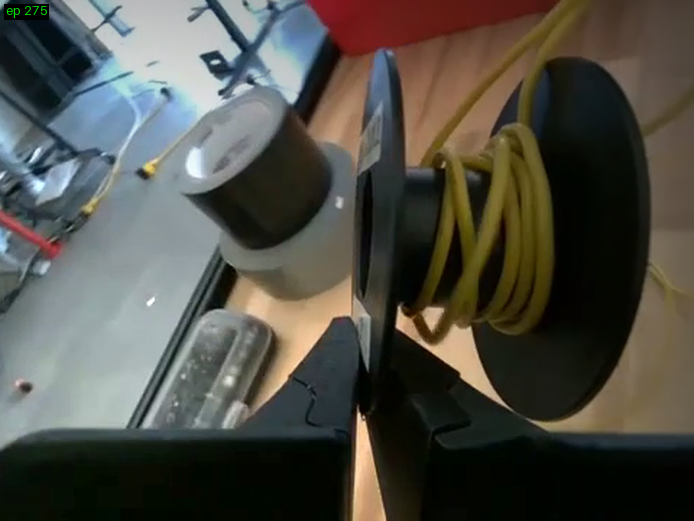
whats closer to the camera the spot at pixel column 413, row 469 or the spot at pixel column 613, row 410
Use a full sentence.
Between the spot at pixel column 413, row 469 and the spot at pixel column 613, row 410, the lens is nearest to the spot at pixel column 413, row 469.

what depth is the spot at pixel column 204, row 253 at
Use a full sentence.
Along the camera's viewing axis, the spot at pixel column 204, row 253 is 195.4 cm out.

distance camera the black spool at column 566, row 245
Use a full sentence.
From the viewpoint of this photo, the black spool at column 566, row 245 is 9.8 cm away.

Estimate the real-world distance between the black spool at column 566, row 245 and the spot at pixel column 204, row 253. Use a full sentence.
The actual distance between the black spool at column 566, row 245 and the spot at pixel column 204, row 253 is close to 196.7 cm.

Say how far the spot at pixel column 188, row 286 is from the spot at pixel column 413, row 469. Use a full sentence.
The spot at pixel column 413, row 469 lies at a distance from the spot at pixel column 188, row 286 of about 192.7 cm.

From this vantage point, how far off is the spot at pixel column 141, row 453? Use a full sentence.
In this image, the depth of the spot at pixel column 141, row 453 is roughly 3.4 cm.

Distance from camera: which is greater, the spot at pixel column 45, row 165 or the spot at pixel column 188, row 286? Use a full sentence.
From the camera's viewpoint, the farther of the spot at pixel column 45, row 165 and the spot at pixel column 188, row 286 is the spot at pixel column 45, row 165.

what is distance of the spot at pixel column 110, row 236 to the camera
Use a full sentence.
In this image, the depth of the spot at pixel column 110, row 236 is roughly 248.0 cm.

